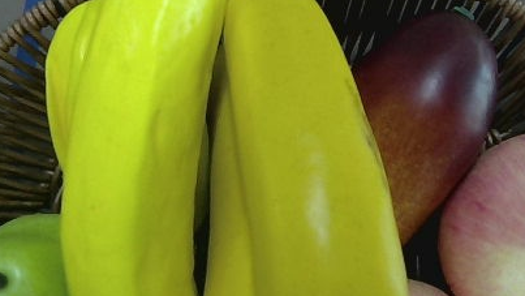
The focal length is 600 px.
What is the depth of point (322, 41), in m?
0.168
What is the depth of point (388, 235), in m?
0.142
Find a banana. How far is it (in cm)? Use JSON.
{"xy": [330, 275], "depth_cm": 13.4}
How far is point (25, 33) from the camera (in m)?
0.254
